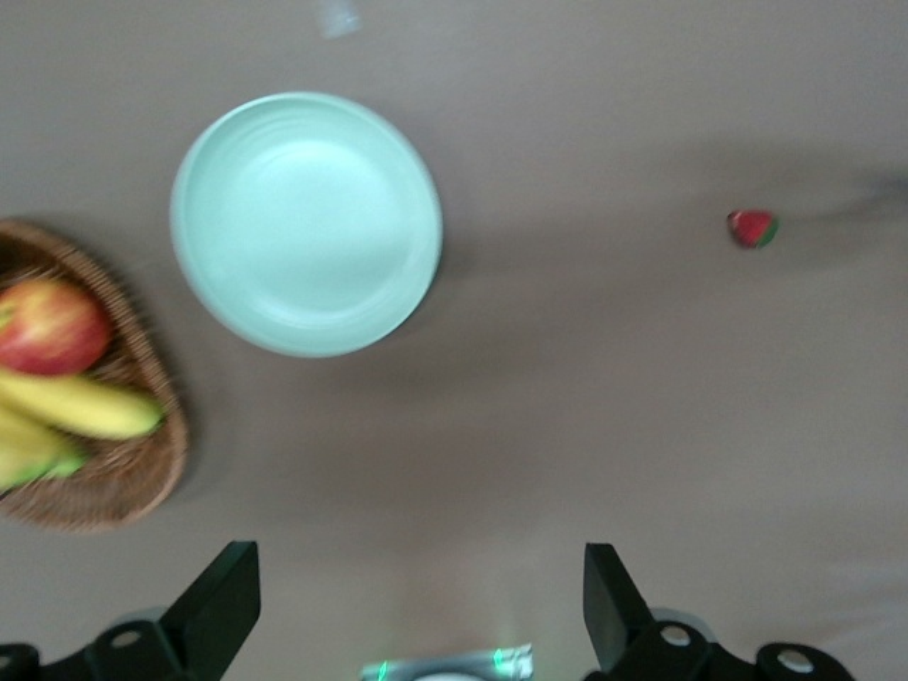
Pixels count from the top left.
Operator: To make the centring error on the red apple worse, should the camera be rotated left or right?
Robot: right
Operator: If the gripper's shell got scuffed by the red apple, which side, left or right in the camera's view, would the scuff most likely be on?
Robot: left
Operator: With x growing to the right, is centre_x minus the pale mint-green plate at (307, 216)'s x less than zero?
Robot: no
